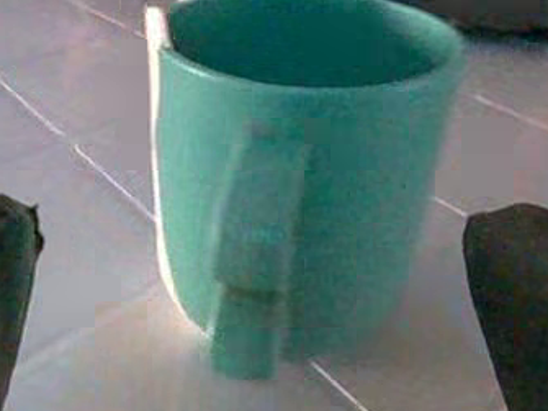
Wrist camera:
The extra depth of pixel (x=166, y=130) over pixel (x=231, y=264) is 3 cm.
The depth of pixel (x=69, y=40) is 42 cm.
Compared with pixel (x=542, y=405), pixel (x=87, y=187) is farther from the lens by 18 cm.
The picture puts pixel (x=525, y=339) at a depth of 9 cm.
